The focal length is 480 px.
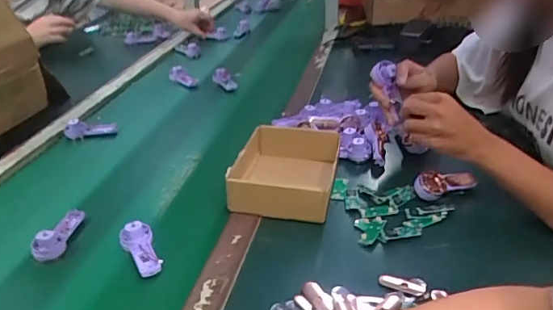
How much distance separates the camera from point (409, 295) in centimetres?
51.9

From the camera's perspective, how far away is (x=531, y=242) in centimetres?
58.7

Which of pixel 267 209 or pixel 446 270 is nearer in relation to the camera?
pixel 446 270

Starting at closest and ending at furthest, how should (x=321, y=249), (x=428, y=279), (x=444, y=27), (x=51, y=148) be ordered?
(x=428, y=279), (x=321, y=249), (x=51, y=148), (x=444, y=27)

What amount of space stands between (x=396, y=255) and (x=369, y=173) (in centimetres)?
20.3

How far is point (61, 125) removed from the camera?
882 millimetres

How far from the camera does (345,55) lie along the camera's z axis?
1226 mm

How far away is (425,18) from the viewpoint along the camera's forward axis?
142.0cm

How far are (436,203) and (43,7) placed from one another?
1.066 m

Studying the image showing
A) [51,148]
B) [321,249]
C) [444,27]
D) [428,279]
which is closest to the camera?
[428,279]

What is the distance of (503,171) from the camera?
646 millimetres

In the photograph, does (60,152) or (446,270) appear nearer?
(446,270)

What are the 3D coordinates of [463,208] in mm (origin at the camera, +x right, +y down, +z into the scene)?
(251, 72, 649)

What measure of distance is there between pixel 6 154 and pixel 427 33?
1.084m

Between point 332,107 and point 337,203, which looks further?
point 332,107

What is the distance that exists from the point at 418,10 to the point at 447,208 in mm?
962

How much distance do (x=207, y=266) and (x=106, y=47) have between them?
3.061 feet

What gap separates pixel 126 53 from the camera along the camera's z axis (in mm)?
1279

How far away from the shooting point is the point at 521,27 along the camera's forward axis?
79.7 cm

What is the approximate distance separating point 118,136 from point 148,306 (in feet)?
1.350

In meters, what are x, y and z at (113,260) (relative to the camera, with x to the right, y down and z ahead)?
(-0.200, 0.129, 0.590)

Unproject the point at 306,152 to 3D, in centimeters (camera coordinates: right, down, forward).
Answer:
(4.7, -0.4, 76.3)

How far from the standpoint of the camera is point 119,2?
1.299 m
